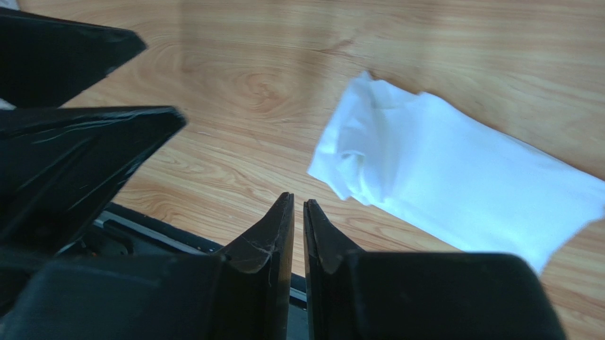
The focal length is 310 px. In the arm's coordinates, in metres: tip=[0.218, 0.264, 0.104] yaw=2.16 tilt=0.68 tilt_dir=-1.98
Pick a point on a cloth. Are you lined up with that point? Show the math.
Cloth: at (408, 157)
Spot straight below the gripper: (346, 156)
Error right in the image ≈ 0.043 m
Error up in the image ≈ 0.004 m
Image right, in the arm's axes = (cos(yaw), sin(yaw)) = (cos(2.16), sin(2.16)) = (-0.556, 0.831)
Image up, in the arm's axes = (-sin(yaw), cos(yaw)) = (-0.831, -0.556)
Move = error right × image right + error up × image up = 0.043 × (-0.556, 0.831) + 0.004 × (-0.831, -0.556) = (-0.027, 0.034) m
New position = tip + move = (0.218, 0.264) + (-0.027, 0.034) = (0.191, 0.298) m
Length of the move = √((-0.027)² + 0.034²) = 0.043 m
Lined up (within 0.02 m)? 0.043 ≥ 0.02, so no
